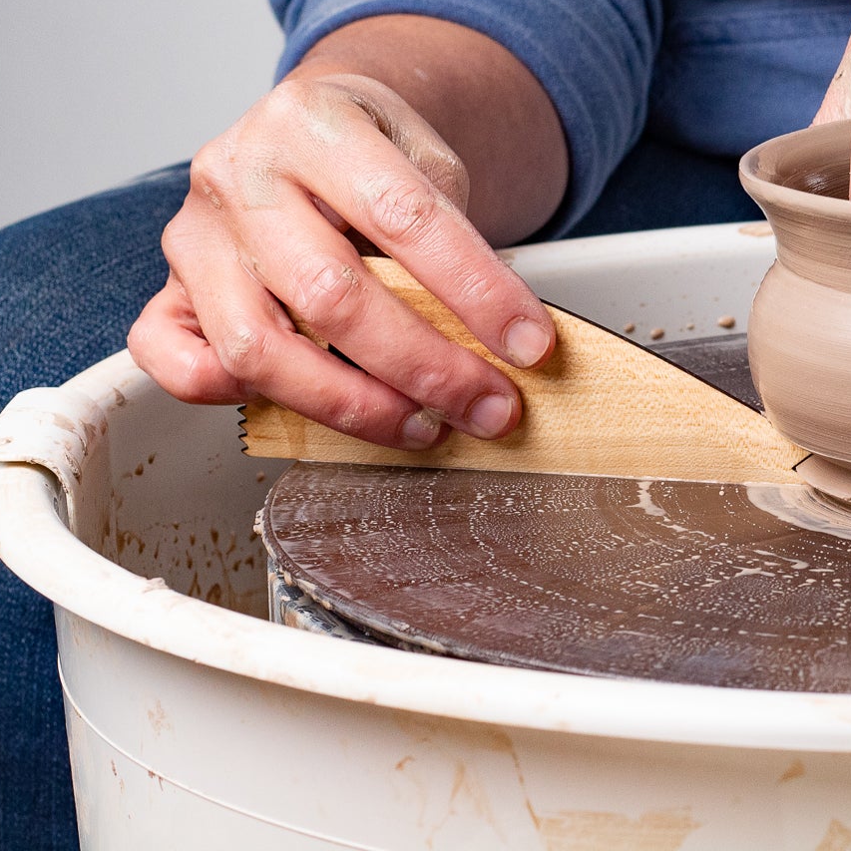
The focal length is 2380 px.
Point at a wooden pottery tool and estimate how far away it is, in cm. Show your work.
Location: (566, 413)
Endpoints: (246, 404), (802, 452)
Span in the image = sqrt((802 - 246)^2 + (452 - 404)^2) = 558 px
Physical span ≈ 13.8 cm
Depth = focal length * physical span / span in the image = 2380 * 13.8 / 558 = 58.9 cm
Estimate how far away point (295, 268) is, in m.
0.598
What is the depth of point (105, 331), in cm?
72.6
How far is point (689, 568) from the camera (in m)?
0.526
